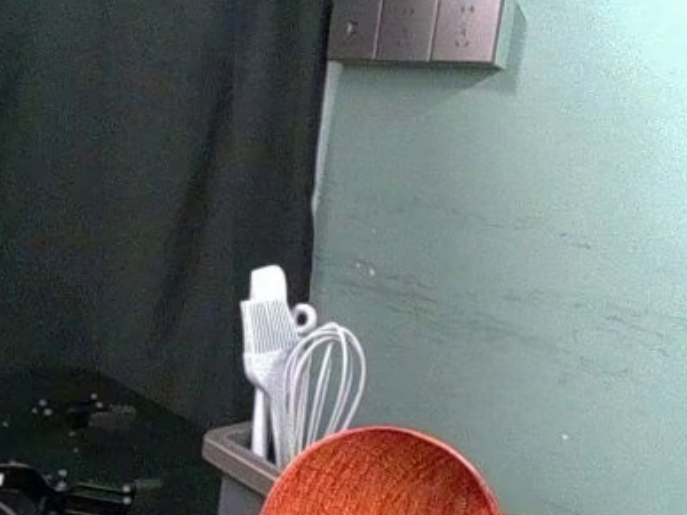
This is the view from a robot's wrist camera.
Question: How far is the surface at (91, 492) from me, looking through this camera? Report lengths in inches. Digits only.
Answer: 17

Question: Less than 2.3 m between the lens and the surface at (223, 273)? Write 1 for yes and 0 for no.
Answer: 1

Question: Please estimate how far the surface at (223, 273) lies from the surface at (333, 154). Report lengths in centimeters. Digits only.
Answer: 24

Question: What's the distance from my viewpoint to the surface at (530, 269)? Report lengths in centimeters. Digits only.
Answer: 88

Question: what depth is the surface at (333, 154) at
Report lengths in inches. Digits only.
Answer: 42

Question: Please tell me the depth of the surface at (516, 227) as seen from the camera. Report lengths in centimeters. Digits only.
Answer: 89

